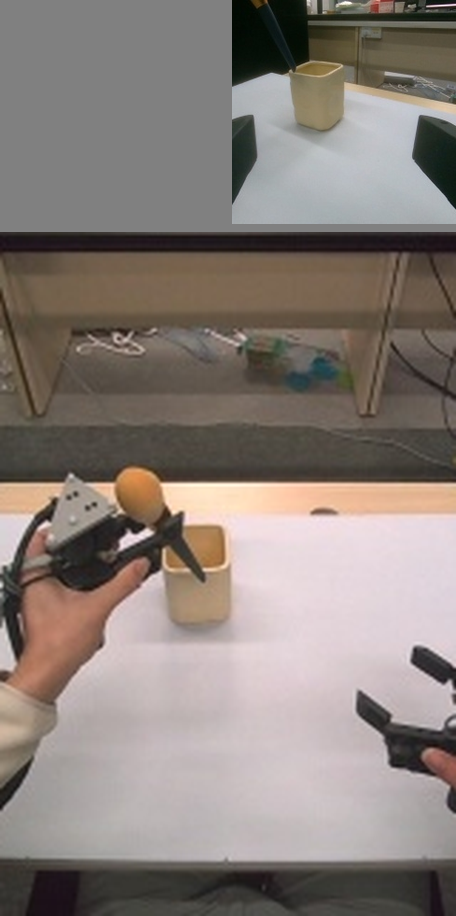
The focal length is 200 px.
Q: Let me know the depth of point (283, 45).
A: around 280 mm
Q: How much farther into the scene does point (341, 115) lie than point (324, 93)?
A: around 63 mm
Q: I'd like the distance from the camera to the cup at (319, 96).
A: around 336 mm
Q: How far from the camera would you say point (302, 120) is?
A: around 380 mm
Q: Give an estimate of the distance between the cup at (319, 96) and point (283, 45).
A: around 100 mm
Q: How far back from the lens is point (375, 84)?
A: around 2113 mm
